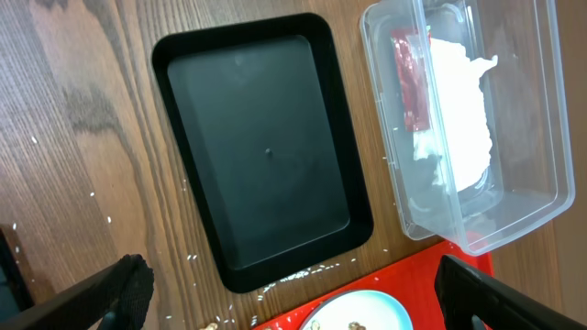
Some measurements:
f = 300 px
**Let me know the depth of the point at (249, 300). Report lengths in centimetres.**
approx. 36.0 centimetres

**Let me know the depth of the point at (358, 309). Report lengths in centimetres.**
approx. 39.9 centimetres

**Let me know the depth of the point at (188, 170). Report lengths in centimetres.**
approx. 32.0 centimetres

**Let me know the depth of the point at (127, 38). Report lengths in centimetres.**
approx. 29.9 centimetres

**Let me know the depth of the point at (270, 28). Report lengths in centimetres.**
approx. 32.7 centimetres

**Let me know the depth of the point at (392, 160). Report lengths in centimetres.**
approx. 40.4 centimetres

